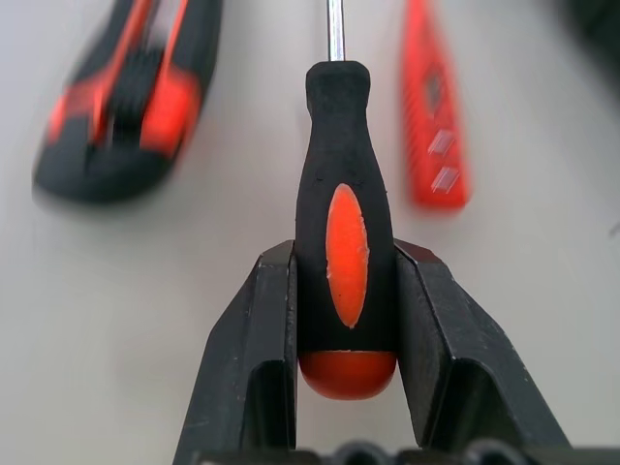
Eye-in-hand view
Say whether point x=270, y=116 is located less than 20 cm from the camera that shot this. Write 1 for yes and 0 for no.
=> 1
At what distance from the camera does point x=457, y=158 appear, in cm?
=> approx. 12.0 cm
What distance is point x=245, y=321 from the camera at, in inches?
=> approx. 2.6 in
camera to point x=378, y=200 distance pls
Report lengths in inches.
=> approx. 3.2 in
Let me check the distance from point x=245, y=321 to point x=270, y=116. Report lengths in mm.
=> approx. 86 mm
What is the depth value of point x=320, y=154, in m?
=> approx. 0.086 m
